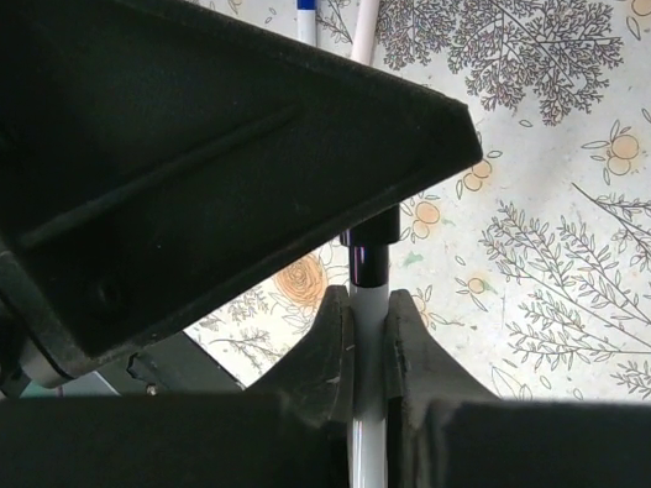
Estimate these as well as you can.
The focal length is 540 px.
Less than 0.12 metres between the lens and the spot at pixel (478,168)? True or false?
False.
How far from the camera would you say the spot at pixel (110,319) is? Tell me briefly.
0.096 metres.
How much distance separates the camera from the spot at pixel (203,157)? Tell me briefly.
0.094 metres from the camera.
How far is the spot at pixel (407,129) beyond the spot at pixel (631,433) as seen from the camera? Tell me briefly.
Something like 0.069 metres.
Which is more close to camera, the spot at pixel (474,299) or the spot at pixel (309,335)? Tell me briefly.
Looks like the spot at pixel (309,335).
